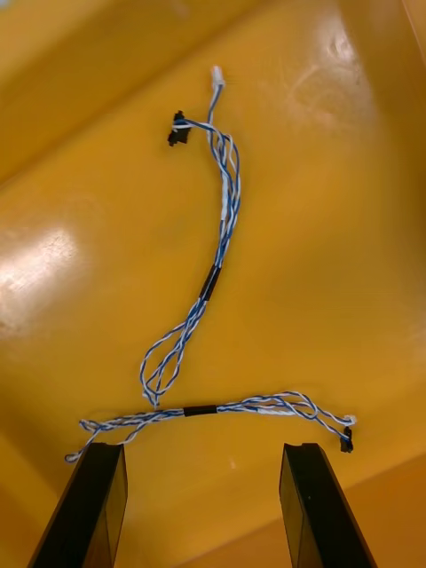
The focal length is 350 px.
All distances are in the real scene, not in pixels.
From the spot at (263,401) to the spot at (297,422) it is 2.7 cm.
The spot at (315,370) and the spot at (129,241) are 12.8 cm apart.
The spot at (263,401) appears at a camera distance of 20.7 cm.
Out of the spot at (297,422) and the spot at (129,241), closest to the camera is the spot at (129,241).
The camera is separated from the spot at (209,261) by 18.6 cm.
